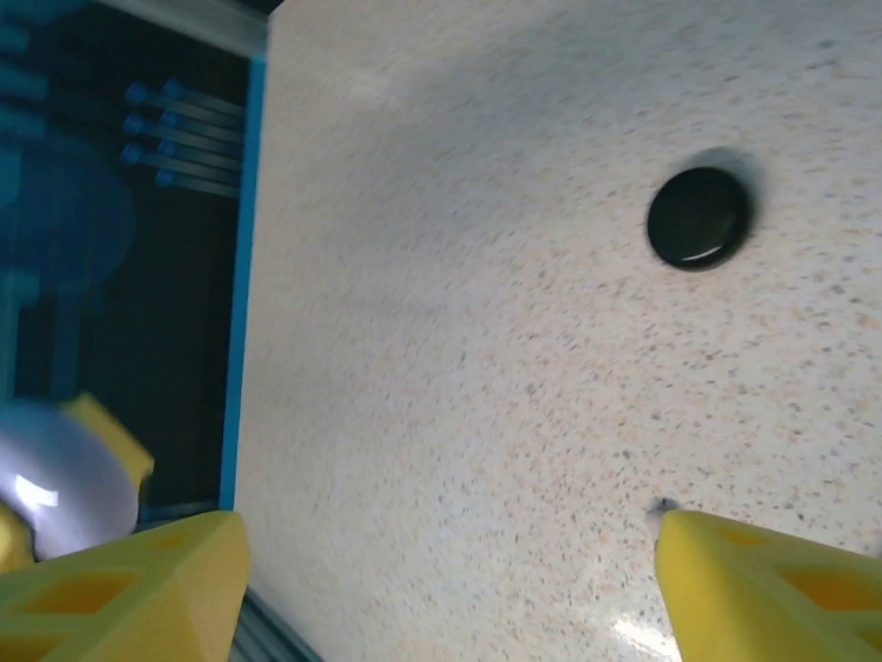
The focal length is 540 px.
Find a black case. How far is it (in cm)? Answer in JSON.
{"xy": [700, 217], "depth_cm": 24.6}
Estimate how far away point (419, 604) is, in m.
0.40
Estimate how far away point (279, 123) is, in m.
0.64
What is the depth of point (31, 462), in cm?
13.4
